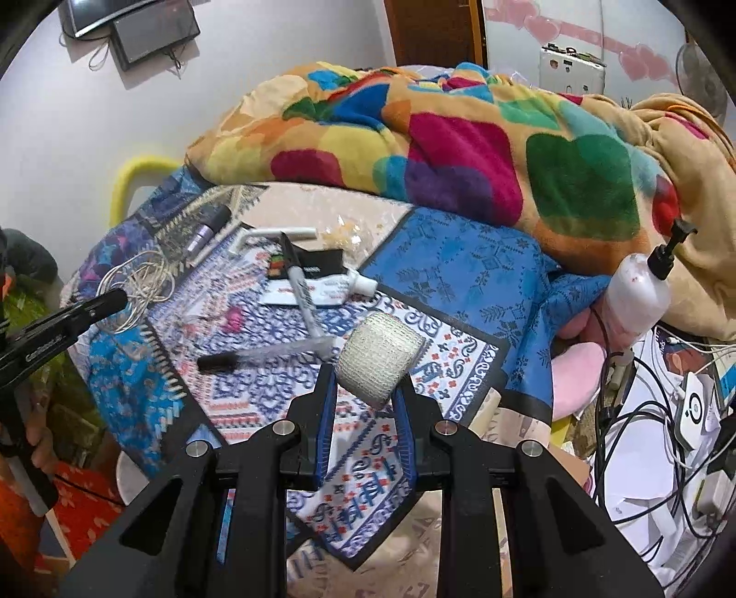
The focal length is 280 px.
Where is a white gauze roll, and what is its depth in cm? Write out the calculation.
Position in the image: (382, 349)
Edges: (351, 393), (401, 322)
Apparent span = sqrt((401 - 351)^2 + (393 - 322)^2) = 87 px
Physical span ≈ 3.4 cm
Distance = focal length * physical span / apparent span = 280 * 3.4 / 87 = 10.9 cm
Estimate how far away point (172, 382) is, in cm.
21.3
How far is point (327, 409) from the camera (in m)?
0.086
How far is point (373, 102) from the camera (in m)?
0.367
